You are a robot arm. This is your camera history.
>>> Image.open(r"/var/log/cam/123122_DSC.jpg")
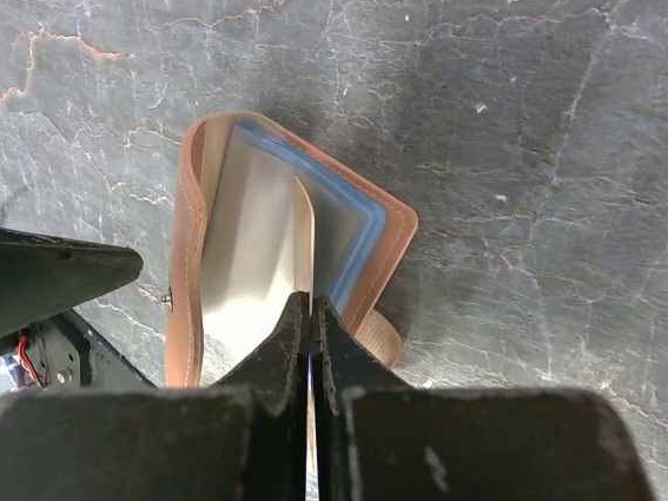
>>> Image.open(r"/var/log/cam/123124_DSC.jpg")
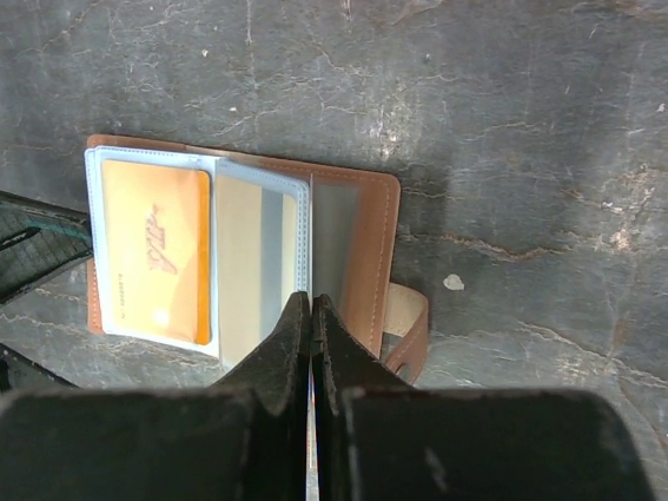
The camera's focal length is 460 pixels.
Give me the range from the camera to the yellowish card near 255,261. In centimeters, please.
roughly 19.5 cm
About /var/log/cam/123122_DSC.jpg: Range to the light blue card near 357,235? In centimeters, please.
roughly 15.2 cm
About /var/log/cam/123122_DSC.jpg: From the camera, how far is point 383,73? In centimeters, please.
roughly 14.3 cm
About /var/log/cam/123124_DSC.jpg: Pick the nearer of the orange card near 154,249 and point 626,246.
point 626,246
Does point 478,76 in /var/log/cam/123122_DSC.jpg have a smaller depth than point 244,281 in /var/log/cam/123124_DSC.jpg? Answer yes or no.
yes
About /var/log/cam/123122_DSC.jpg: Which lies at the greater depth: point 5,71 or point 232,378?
point 5,71
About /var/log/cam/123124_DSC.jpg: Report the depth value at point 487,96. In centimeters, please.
roughly 14.8 cm
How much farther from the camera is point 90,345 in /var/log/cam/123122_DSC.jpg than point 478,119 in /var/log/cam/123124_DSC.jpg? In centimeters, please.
16.4 cm
